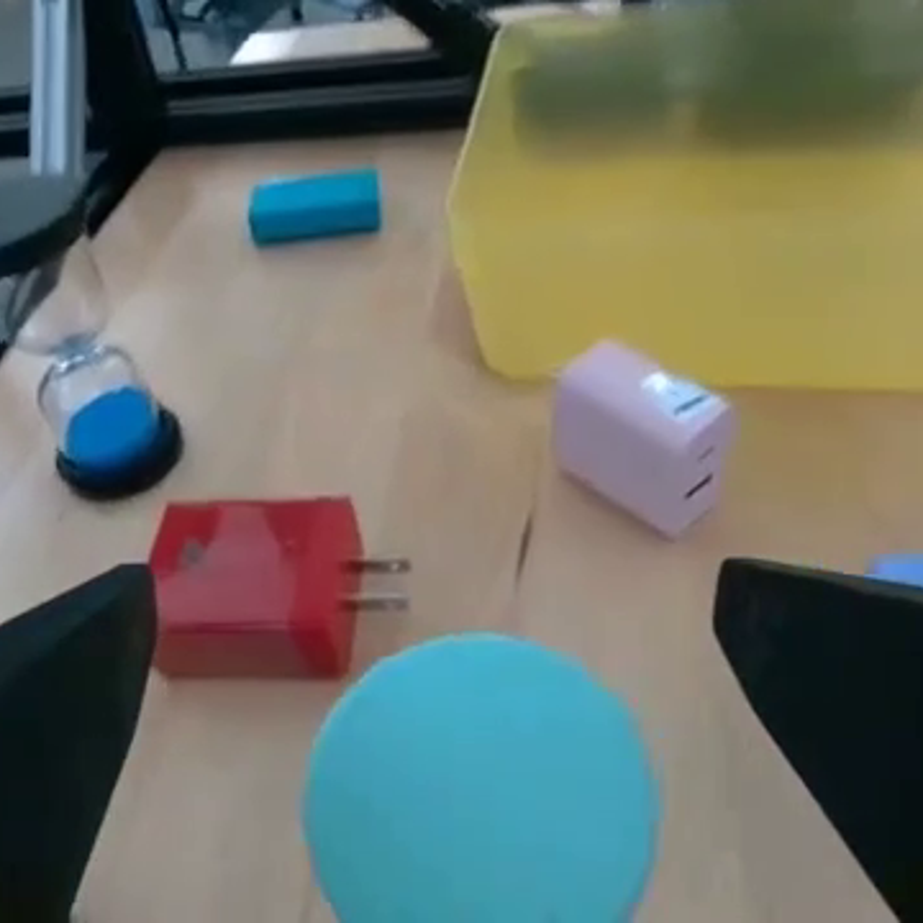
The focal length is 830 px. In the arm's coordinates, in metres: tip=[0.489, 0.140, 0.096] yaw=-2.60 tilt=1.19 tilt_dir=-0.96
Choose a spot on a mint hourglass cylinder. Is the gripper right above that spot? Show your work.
Mint hourglass cylinder: at (480, 775)
Spot straight below the gripper: (455, 647)
Offset right in the picture ≈ 0.002 m
Offset up in the picture ≈ -0.019 m
Picture right, in the arm's axes = (cos(yaw), sin(yaw)) = (cos(-2.60), sin(-2.60)) = (-0.857, -0.516)
Picture up, in the arm's axes = (-sin(yaw), cos(yaw)) = (0.516, -0.857)
Move = offset right × picture right + offset up × picture up = 0.002 × (-0.857, -0.516) + (-0.019) × (0.516, -0.857) = (-0.012, 0.015) m
New position = tip + move = (0.489, 0.140) + (-0.012, 0.015) = (0.477, 0.155) m
Distance to move = √((-0.012)² + 0.015²) = 0.019 m
Lined up (within 0.02 m)? 0.019 < 0.02, so yes
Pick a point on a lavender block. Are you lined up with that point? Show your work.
Lavender block: at (642, 437)
Spot straight below the gripper: (455, 647)
Offset right in the picture ≈ 0.054 m
Offset up in the picture ≈ 0.103 m
Picture right, in the arm's axes = (cos(yaw), sin(yaw)) = (cos(-2.60), sin(-2.60)) = (-0.857, -0.516)
Picture up, in the arm's axes = (-sin(yaw), cos(yaw)) = (0.516, -0.857)
Move = offset right × picture right + offset up × picture up = 0.054 × (-0.857, -0.516) + 0.103 × (0.516, -0.857) = (0.007, -0.116) m
New position = tip + move = (0.489, 0.140) + (0.007, -0.116) = (0.496, 0.024) m
Distance to move = √(0.007² + (-0.116)²) = 0.116 m
Lined up (within 0.02 m)? 0.116 ≥ 0.02, so no
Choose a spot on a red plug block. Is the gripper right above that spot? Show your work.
Red plug block: at (257, 585)
Spot straight below the gripper: (455, 647)
Offset right in the picture ≈ -0.053 m
Offset up in the picture ≈ 0.071 m
Picture right, in the arm's axes = (cos(yaw), sin(yaw)) = (cos(-2.60), sin(-2.60)) = (-0.857, -0.516)
Picture up, in the arm's axes = (-sin(yaw), cos(yaw)) = (0.516, -0.857)
Move = offset right × picture right + offset up × picture up = -0.053 × (-0.857, -0.516) + 0.071 × (0.516, -0.857) = (0.082, -0.033) m
New position = tip + move = (0.489, 0.140) + (0.082, -0.033) = (0.571, 0.107) m
Distance to move = √(0.082² + (-0.033)²) = 0.088 m
Lined up (within 0.02 m)? 0.088 ≥ 0.02, so no
